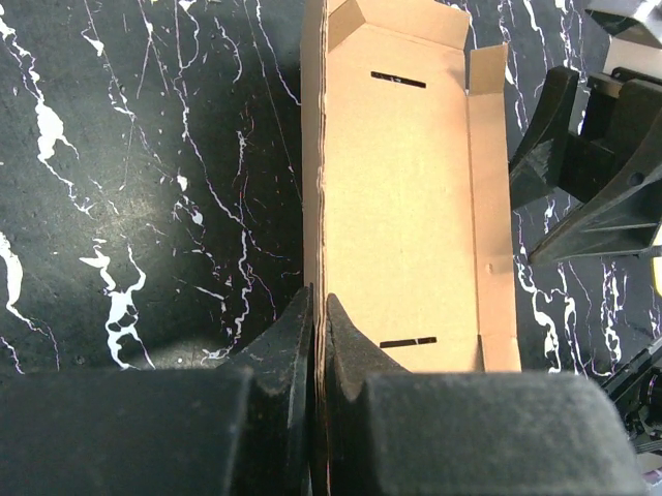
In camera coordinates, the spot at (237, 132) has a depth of 250 millimeters.
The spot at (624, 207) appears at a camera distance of 264 millimeters.
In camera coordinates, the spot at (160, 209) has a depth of 227 millimeters.
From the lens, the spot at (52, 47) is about 205 millimeters away.
